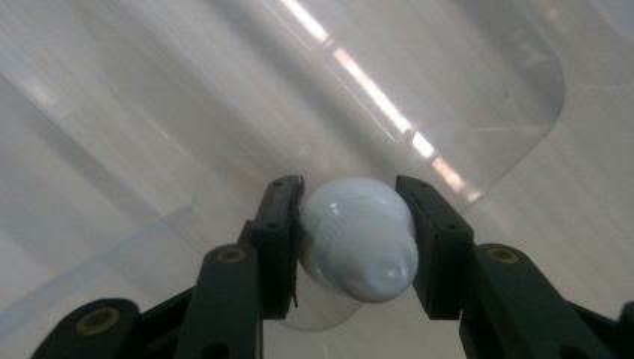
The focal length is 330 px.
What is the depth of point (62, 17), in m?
0.135
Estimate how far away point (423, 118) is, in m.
0.145
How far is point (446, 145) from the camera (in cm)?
14.7
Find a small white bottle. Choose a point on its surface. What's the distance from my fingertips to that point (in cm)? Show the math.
Where the fingertips would meet: at (341, 204), depth ≈ 11.2 cm
Small white bottle: at (359, 253), depth ≈ 6.8 cm
Forward = object depth − fingertip depth = 6.8 − 11.2 = -4.4 cm
Right of the fingertips ≈ 0.0 cm
Down from the fingertips ≈ 0.7 cm
Straight-line distance = √(forward² + right² + down²) = √((-4.4)² + 0.0² + 0.7²) = 4.5 cm
